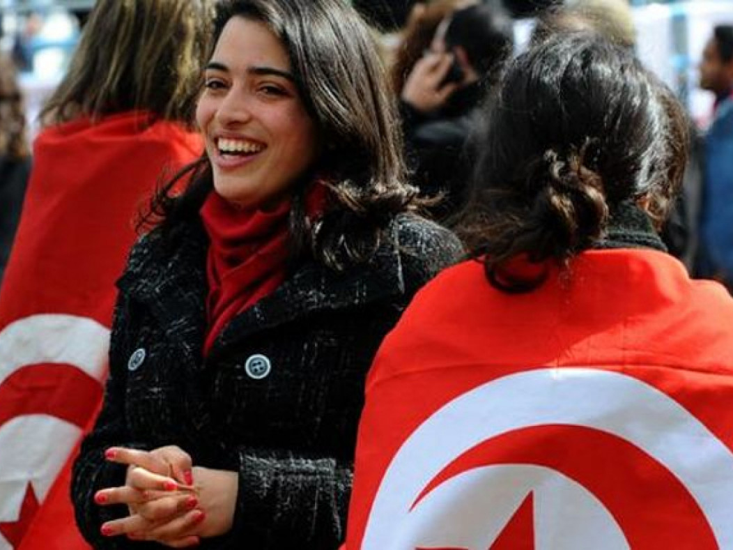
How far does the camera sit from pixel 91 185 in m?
7.21

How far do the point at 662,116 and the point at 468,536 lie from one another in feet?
2.68

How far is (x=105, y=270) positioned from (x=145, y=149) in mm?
307

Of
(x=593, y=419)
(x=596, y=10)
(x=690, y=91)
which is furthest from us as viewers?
(x=690, y=91)

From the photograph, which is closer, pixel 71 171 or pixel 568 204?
pixel 568 204

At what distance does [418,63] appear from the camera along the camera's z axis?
829 centimetres

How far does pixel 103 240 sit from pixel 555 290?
9.48 feet

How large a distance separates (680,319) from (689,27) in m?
11.6

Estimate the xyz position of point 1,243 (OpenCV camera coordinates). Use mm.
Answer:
(-1290, -111, 11060)

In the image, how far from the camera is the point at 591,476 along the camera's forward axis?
4352 millimetres

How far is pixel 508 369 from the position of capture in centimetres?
444

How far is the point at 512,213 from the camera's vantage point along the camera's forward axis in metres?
4.52

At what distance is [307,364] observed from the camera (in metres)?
5.34

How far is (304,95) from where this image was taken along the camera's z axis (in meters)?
5.53

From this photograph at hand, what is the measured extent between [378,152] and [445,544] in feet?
4.36

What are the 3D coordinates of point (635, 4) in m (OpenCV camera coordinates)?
(1.48, -1.48, 17.19)

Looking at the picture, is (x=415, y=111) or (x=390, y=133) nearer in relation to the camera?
(x=390, y=133)

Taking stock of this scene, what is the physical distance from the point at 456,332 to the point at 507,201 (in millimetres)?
211

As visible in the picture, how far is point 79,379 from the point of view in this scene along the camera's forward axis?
7.15 metres

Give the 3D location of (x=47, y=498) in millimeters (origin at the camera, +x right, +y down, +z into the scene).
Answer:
(-714, 500, 7018)

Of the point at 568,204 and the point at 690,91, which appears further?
the point at 690,91

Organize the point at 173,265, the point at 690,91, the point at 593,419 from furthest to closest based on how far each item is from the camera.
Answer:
the point at 690,91
the point at 173,265
the point at 593,419

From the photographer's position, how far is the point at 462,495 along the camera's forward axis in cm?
444
